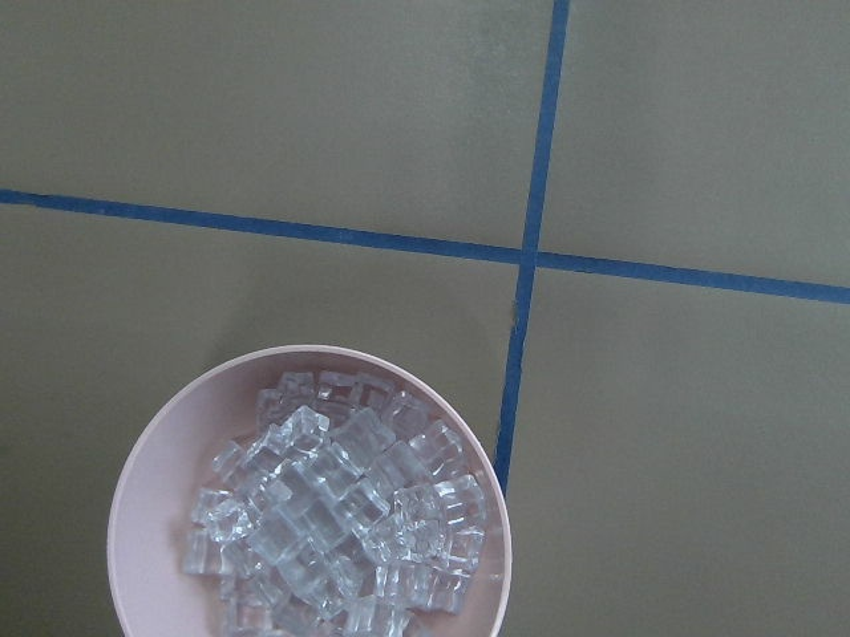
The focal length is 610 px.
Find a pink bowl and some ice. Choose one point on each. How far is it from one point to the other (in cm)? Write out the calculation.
Pink bowl: at (161, 603), depth ≈ 33.1 cm
Ice: at (364, 437), depth ≈ 33.7 cm
Offset across the image ≈ 14.0 cm
Depth offset = 33.7 - 33.1 = 0.6 cm
Straight-line distance = √(offset across the image² + depth offset²) = √(14.0² + 0.6²) = 14.0 cm
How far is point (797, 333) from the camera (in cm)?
38.3
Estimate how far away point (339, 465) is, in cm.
33.9
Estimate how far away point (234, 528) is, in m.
0.346
